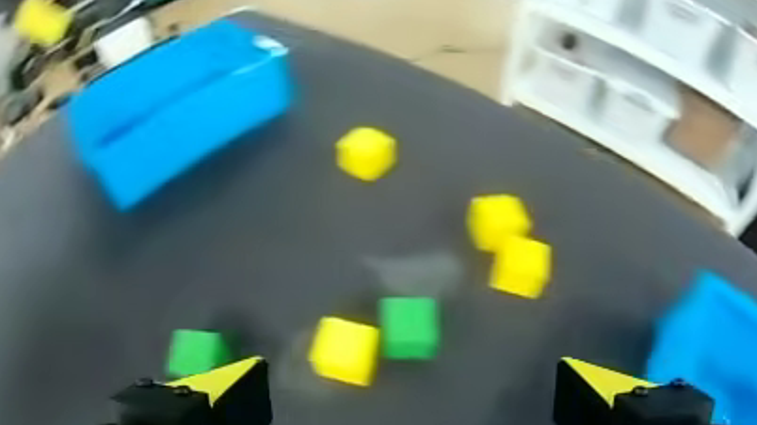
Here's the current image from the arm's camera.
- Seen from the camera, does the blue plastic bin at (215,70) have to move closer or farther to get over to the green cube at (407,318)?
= closer
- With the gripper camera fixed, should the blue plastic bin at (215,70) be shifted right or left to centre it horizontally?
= right
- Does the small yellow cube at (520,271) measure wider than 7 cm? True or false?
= False.
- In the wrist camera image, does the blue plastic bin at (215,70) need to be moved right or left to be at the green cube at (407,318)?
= right
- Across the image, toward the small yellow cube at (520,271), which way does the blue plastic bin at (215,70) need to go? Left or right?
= right
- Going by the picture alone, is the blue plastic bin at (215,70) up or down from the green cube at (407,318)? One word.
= up
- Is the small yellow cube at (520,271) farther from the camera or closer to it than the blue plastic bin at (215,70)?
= closer
